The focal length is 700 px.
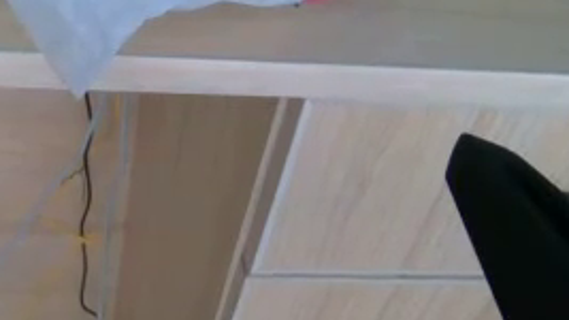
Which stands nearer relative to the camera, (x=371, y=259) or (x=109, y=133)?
(x=371, y=259)

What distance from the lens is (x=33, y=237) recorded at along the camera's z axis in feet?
3.13

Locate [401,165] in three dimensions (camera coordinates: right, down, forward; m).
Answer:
(0.053, 0.003, 0.352)

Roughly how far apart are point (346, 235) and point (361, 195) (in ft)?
0.10

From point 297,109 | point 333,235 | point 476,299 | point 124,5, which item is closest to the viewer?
point 124,5

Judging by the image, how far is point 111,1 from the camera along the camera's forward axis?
0.24 metres

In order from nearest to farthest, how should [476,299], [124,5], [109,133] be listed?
[124,5] < [476,299] < [109,133]

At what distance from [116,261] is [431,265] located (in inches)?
24.89

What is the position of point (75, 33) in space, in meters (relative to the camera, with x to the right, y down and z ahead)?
(-0.074, -0.045, 0.238)

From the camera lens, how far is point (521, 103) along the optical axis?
336 mm

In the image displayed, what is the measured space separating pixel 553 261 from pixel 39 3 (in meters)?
0.19

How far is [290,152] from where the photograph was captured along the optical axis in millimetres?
336

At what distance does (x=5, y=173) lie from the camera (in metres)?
0.86

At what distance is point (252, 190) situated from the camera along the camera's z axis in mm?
368

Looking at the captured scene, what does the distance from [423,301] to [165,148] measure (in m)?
0.27

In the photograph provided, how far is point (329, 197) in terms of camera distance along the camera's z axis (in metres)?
0.36

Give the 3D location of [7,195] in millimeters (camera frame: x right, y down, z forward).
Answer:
(-373, 46, 892)

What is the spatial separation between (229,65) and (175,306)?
0.32 meters

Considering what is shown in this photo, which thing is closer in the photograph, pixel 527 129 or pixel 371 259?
pixel 527 129

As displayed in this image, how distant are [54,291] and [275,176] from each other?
2.634 ft

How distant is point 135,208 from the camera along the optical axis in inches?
30.89

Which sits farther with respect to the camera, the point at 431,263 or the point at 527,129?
the point at 431,263

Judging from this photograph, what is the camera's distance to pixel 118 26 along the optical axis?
23.9 cm
